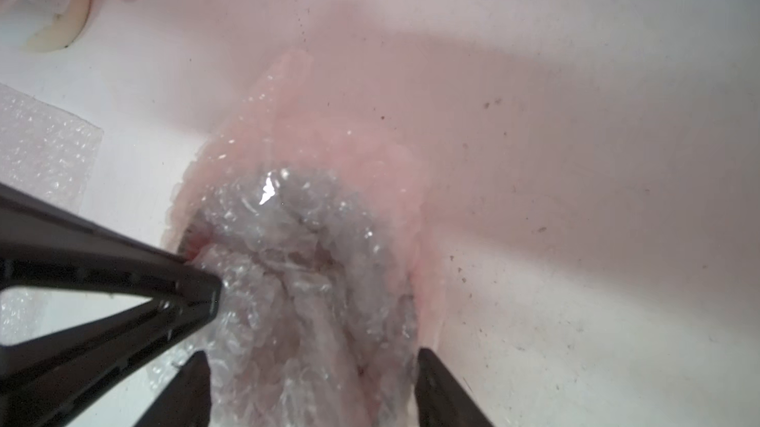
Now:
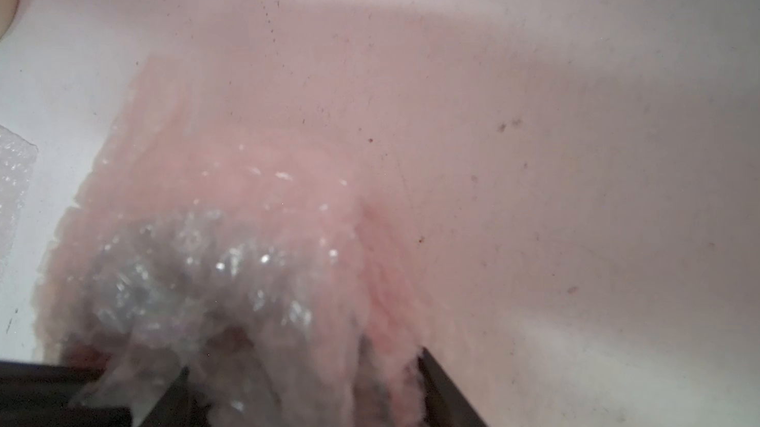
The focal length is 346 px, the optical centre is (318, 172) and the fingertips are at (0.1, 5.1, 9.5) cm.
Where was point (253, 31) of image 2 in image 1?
[288, 33]
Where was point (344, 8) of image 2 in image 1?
[362, 14]
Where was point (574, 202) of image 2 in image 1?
[542, 161]
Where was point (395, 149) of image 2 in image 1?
[403, 124]
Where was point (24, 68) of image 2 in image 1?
[93, 65]
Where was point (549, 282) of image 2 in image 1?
[523, 223]
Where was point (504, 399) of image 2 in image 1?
[489, 318]
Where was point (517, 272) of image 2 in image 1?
[498, 217]
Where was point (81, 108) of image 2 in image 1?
[142, 97]
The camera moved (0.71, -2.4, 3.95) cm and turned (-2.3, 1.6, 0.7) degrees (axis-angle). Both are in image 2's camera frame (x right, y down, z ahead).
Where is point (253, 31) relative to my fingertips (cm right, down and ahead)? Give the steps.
Match in image 1: (288, 33)
Lens distortion: small
Corrected for the turn = (288, 33) rotated by (2.3, -1.6, -0.7) degrees = (276, 17)
Disparity in x = 276 - 253 = 23 px
Pixels from centre = 276 - 318 = -42 px
Depth = (focal length * move right - pixels from centre * move ahead) / disparity = (346 * 0.71 - (-42) * 3.95) / 23 = (245.66 - (-165.9)) / 23 = 411.56 / 23 = 17.9 cm
Right of the camera: about -3.3 cm
Down from the camera: about -6.9 cm
Offset = (right, down, depth) - fingertips = (-3.3, -6.9, 17.9) - (0.1, 5.1, 9.5) = (-3.4, -12.0, 8.4) cm
Is that point where the fingertips would close? no
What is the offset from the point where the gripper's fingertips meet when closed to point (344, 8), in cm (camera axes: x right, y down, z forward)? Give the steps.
Match in image 1: (362, 14)
Lens distortion: small, but non-square pixels can throw off triangulation
Depth: about 16.6 cm
Right of the camera: about 1.2 cm
Down from the camera: about -7.3 cm
Offset = (right, down, depth) - fingertips = (1.2, -7.3, 16.6) - (0.1, 5.1, 9.5) = (1.1, -12.4, 7.1) cm
Is that point where the fingertips would close? no
